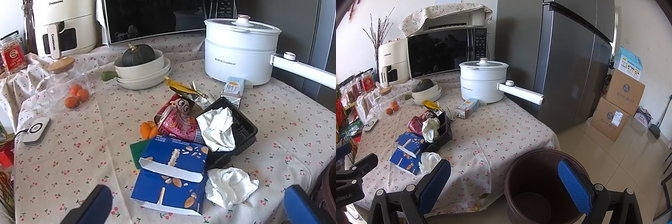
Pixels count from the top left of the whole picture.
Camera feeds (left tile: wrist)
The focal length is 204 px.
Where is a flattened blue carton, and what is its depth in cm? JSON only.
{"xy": [171, 175], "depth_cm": 28.8}
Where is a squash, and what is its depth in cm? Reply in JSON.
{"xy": [138, 55], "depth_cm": 53.1}
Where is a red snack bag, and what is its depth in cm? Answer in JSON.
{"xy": [178, 120], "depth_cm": 33.4}
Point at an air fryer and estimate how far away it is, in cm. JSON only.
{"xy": [63, 15], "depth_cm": 48.3}
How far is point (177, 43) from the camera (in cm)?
68.2
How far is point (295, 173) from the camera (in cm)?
31.4
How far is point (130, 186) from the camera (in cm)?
30.9
